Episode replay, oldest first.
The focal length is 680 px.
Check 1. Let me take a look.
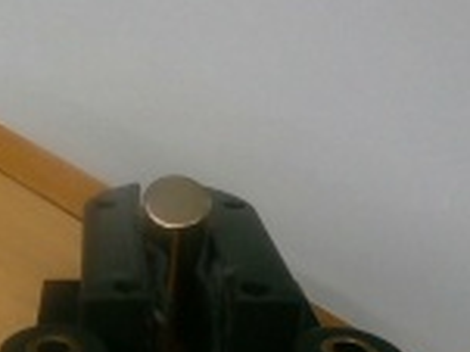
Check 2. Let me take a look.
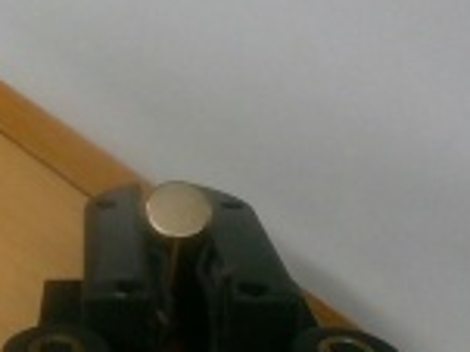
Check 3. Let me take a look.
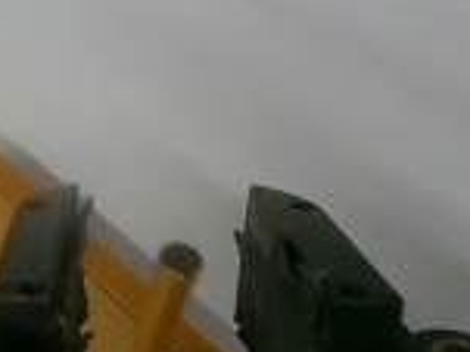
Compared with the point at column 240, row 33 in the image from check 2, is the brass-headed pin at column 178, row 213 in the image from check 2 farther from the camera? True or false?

False.

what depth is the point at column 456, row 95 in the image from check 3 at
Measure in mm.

191 mm.

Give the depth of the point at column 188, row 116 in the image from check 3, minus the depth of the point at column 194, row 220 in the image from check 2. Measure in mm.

102 mm.

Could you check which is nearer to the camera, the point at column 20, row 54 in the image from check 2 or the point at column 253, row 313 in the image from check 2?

The point at column 253, row 313 in the image from check 2.

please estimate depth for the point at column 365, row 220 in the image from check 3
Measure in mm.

179 mm.

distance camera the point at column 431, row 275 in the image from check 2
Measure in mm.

145 mm.

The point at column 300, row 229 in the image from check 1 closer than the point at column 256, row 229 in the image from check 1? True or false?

False.

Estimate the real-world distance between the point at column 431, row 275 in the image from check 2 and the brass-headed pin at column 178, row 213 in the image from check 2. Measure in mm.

72 mm.

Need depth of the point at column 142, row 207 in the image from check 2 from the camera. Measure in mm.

97 mm.

